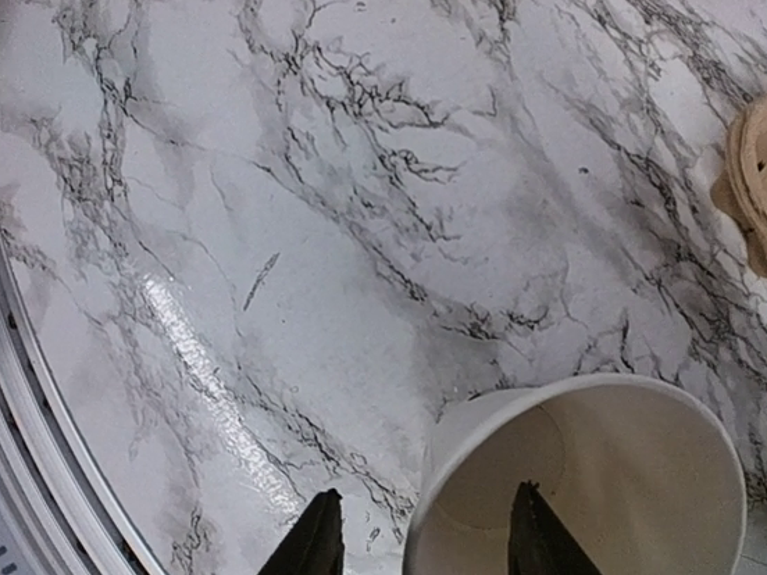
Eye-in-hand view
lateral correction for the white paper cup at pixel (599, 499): right
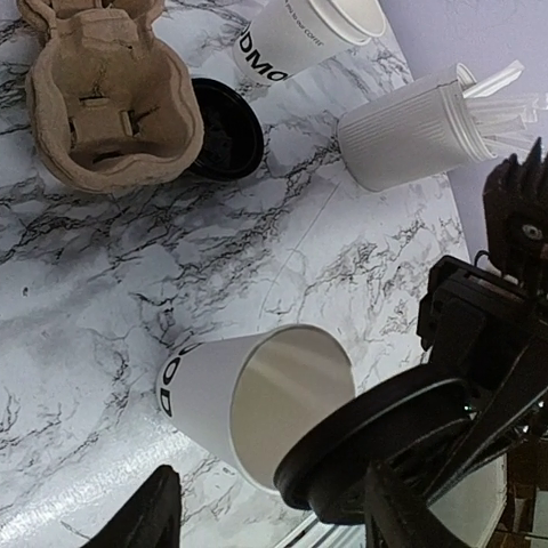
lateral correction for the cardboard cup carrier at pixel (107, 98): left
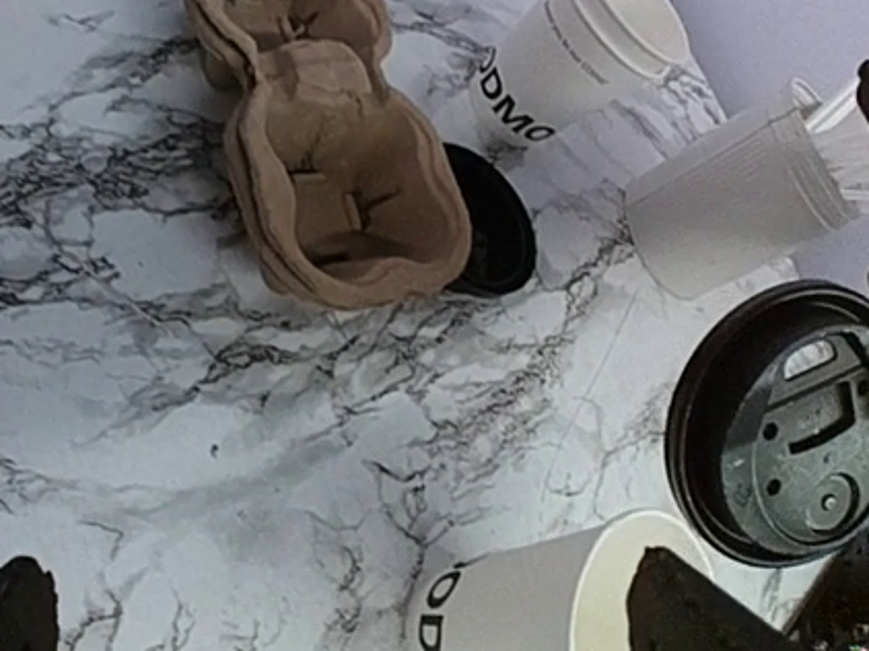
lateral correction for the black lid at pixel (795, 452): right
